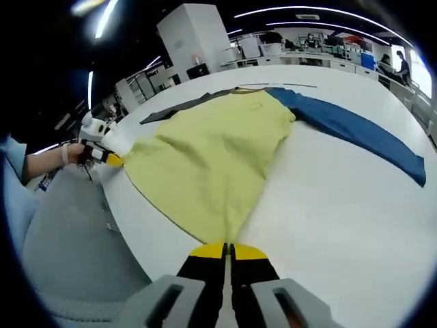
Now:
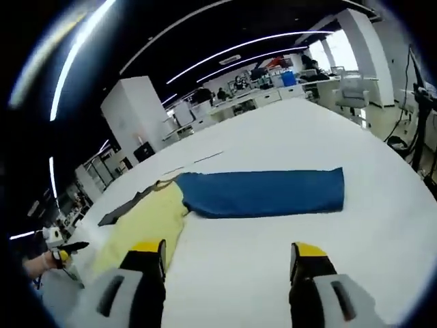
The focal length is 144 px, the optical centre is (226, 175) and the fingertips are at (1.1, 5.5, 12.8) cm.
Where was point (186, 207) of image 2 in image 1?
[293, 114]
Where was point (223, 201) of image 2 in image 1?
[338, 125]
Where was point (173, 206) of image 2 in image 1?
[269, 110]
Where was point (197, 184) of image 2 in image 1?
[299, 100]
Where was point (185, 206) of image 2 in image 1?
[292, 112]
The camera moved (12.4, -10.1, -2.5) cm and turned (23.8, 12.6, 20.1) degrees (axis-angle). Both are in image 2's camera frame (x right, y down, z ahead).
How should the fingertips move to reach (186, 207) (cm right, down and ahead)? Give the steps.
Match in image 1: (293, 114)
Lens distortion: too large to triangulate
Estimated depth ≈ 29.6 cm
Right of the camera ≈ -8.7 cm
Down from the camera ≈ 6.8 cm
Offset = (right, down, depth) − fingertips = (-8.7, 6.8, 29.6) − (1.1, 5.5, 12.8) = (-9.8, 1.3, 16.8) cm
If I closed now, would that point be between the fingertips? no
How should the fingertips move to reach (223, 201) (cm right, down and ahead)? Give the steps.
Match in image 1: (338, 125)
Lens distortion: too large to triangulate
Estimated depth ≈ 26.7 cm
Right of the camera = (x − centre x) × depth ÷ focal length = (223 − 226) × 26.7 ÷ 144 = -0.6 cm
Down from the camera = (y − centre y) × depth ÷ focal length = (201 − 175) × 26.7 ÷ 144 = 4.8 cm
Offset = (right, down, depth) − fingertips = (-0.6, 4.8, 26.7) − (1.1, 5.5, 12.8) = (-1.7, -0.7, 13.9) cm
If I closed now, would that point be between the fingertips? no
